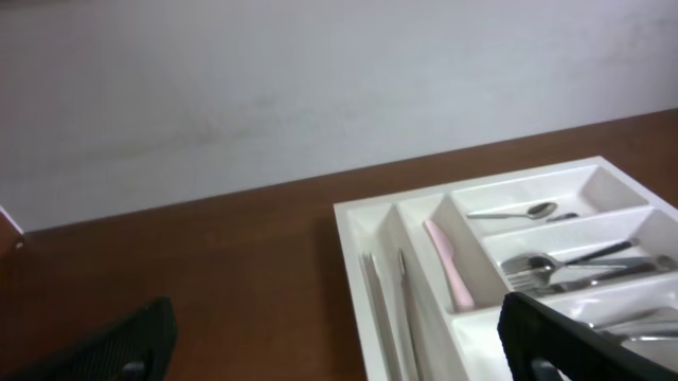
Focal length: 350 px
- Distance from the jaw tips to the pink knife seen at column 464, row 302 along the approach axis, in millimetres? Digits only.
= 247
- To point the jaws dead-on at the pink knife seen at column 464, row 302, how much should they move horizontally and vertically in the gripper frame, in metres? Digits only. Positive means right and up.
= 0.153, -0.235
